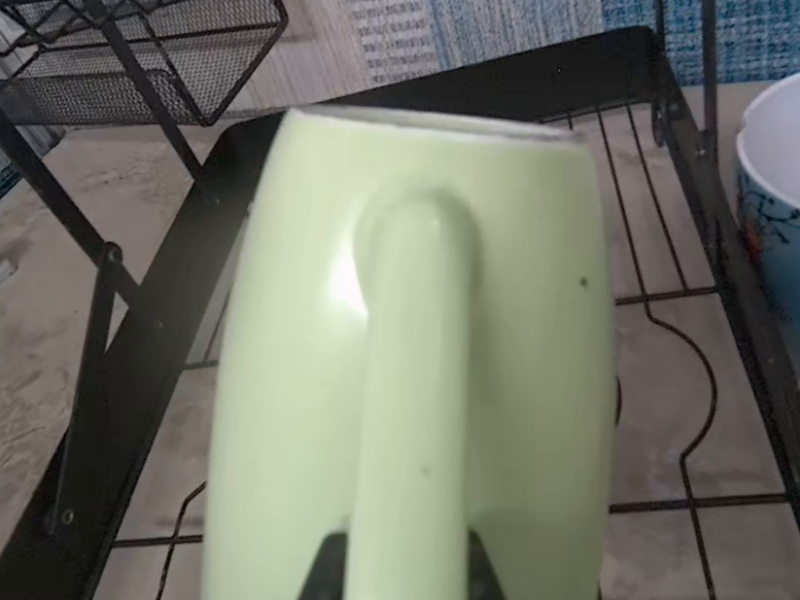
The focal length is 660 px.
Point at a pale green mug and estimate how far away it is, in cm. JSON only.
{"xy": [419, 343], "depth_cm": 9.1}
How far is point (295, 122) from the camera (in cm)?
12.2
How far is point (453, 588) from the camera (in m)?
0.081
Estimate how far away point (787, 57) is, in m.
0.438
